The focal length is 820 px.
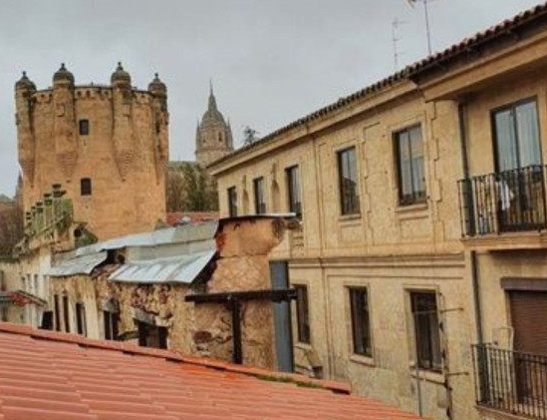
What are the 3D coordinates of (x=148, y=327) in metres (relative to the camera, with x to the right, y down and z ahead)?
(-1.76, 1.66, 11.61)

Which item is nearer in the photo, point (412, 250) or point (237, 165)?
point (412, 250)

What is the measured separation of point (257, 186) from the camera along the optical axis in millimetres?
23249

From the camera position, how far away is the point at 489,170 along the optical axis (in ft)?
42.2

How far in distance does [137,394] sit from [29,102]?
52720 mm

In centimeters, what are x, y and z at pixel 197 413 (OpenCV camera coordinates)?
(-37, 100, 404)

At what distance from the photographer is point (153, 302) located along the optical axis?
10.8 metres

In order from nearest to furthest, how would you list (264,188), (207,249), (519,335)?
1. (207,249)
2. (519,335)
3. (264,188)

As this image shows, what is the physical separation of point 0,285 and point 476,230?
1940 inches

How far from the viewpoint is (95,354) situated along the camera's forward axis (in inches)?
244

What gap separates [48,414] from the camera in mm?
3225

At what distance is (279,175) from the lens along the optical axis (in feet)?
69.6

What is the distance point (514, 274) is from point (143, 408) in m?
9.59

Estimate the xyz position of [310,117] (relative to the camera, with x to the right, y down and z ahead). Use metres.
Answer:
(0.82, -2.07, 18.36)

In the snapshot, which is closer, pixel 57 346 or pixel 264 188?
pixel 57 346

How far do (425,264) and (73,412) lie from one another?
1198cm

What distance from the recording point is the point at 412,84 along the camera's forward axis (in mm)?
14291

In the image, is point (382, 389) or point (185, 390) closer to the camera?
point (185, 390)

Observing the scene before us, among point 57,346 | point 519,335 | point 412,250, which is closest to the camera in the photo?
point 57,346

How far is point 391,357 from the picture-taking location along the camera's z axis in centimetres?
1621

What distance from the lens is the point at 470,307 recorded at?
533 inches

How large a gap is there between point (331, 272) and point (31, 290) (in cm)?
3162

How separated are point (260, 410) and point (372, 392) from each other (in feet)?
41.6
